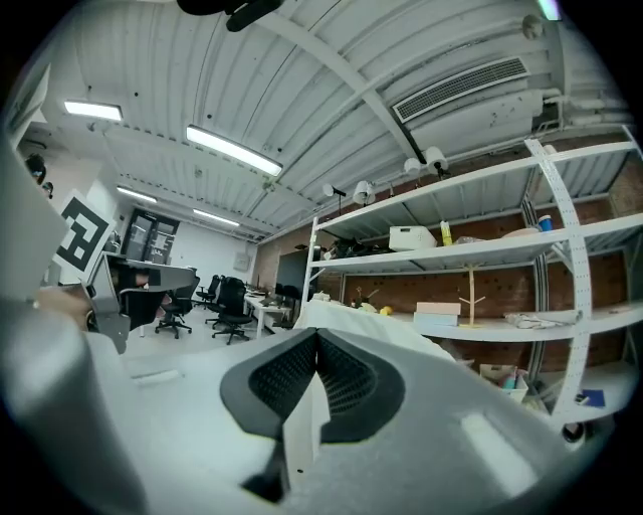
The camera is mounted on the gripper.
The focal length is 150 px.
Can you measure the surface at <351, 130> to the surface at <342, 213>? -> Close to 1.24 m.
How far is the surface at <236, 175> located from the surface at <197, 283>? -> Just about 1.92 m.
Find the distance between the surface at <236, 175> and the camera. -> Approximately 2.04 m.
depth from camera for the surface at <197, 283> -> Somewhere near 2.20 m.
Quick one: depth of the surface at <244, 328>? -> 2.93 m.
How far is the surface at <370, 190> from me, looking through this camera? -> Maybe 1.21 m.
